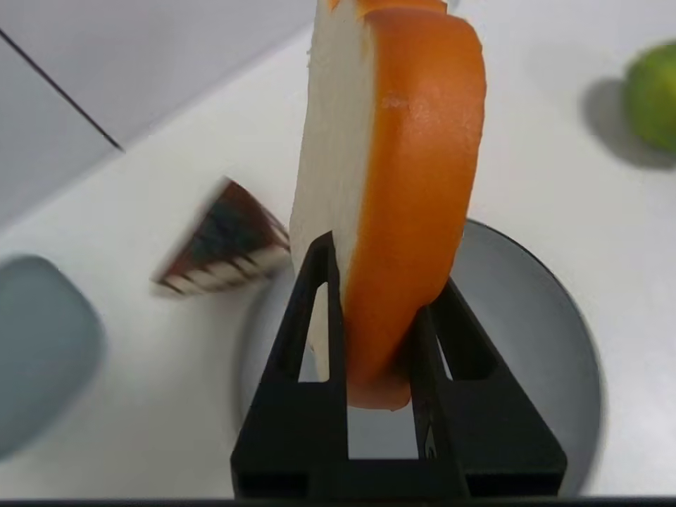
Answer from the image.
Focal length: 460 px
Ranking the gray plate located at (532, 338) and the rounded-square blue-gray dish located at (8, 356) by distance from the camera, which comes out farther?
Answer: rounded-square blue-gray dish
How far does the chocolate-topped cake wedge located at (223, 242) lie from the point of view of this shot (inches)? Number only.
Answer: 12.4
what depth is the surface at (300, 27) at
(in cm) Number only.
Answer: 42.6
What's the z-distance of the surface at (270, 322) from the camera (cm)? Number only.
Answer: 32.0
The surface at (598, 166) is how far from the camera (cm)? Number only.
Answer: 33.4
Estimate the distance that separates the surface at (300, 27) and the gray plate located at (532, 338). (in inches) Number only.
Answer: 13.4
